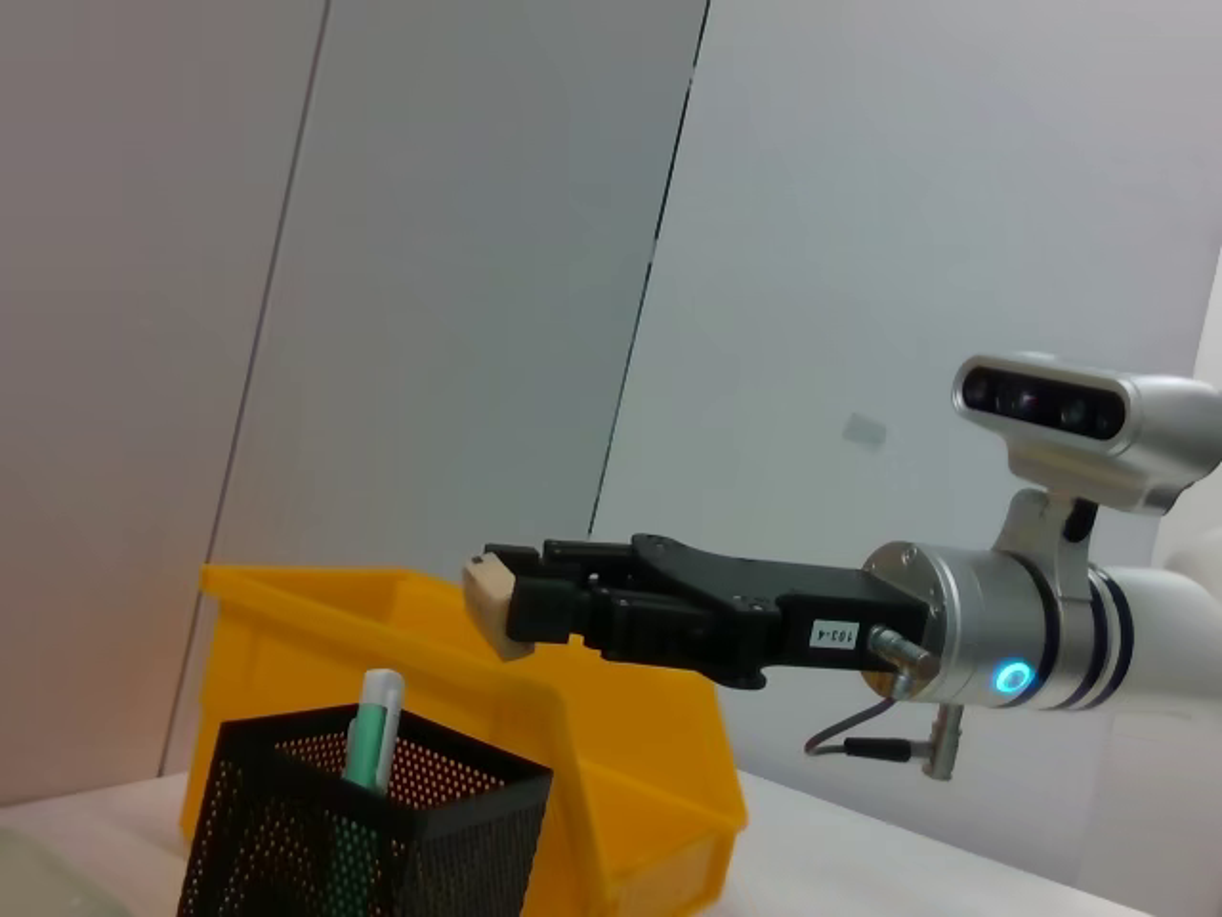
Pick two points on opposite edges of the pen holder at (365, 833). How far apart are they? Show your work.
Actual size ≈ 9.7 cm
Opposite edges: (201, 810), (543, 810)
Size in pixels = 543 − 201 = 342 px
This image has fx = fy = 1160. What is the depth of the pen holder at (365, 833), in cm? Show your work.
Depth = focal length × actual size ÷ size in pixels = 1160 × 9.7 ÷ 342 = 32.9 cm
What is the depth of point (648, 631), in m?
0.37
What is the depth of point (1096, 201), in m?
0.84
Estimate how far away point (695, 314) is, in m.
0.94
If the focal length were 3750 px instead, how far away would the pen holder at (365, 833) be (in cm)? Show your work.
Depth = focal length × actual size ÷ size in pixels = 3750 × 9.7 ÷ 342 = 106.4 cm
